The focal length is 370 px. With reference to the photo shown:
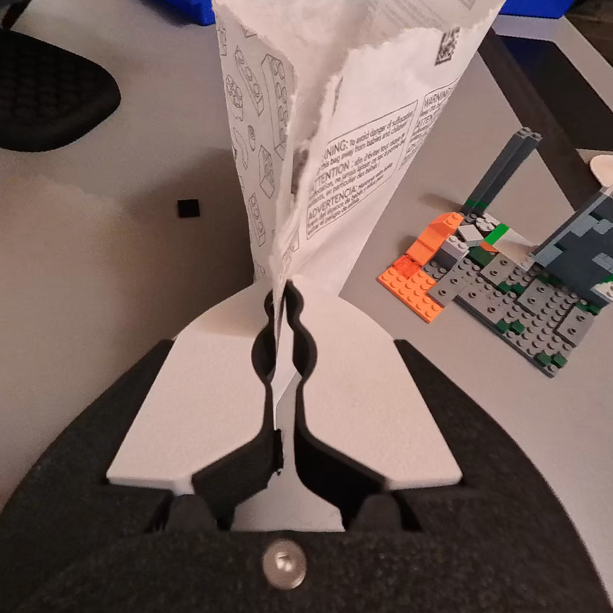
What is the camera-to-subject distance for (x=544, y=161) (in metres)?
0.392

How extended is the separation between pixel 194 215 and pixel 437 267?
0.630 feet

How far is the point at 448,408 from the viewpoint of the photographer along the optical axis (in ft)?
0.260

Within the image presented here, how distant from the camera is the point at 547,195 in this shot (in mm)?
362

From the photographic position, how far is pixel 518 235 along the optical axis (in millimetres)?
318

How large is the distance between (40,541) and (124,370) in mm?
173

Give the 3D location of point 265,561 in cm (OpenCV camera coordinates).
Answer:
(-0.6, 3.5, 5.0)

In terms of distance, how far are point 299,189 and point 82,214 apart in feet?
0.795

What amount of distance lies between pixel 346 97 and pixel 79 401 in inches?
8.11

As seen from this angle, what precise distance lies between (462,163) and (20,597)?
41.6 cm

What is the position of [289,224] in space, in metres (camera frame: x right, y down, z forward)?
(-0.005, -0.023, 0.100)

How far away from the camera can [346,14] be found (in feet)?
0.401

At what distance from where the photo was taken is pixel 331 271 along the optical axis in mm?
170

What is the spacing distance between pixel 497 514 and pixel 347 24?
0.143m

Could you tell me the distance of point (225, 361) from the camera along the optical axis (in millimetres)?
88

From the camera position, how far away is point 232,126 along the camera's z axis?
11.9 cm

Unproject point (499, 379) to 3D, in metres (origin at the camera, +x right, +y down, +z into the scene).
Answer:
(0.126, 0.047, 0.251)

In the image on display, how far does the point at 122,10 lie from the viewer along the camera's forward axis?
42.6 cm
